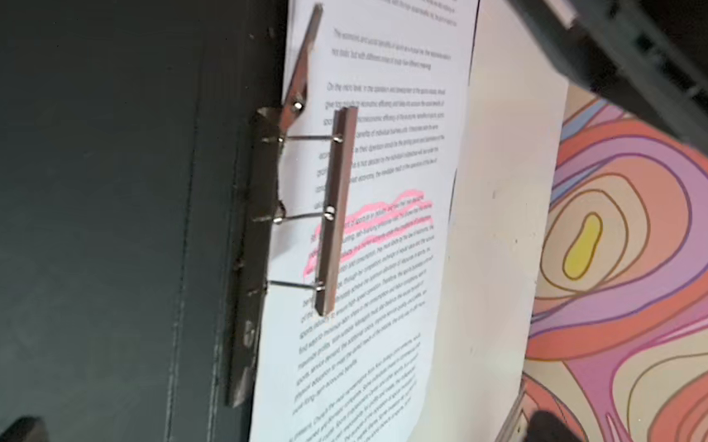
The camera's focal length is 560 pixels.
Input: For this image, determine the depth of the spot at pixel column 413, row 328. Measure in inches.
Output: 14.5
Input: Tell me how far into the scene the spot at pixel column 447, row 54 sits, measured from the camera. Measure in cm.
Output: 33.1
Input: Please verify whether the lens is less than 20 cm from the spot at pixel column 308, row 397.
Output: No
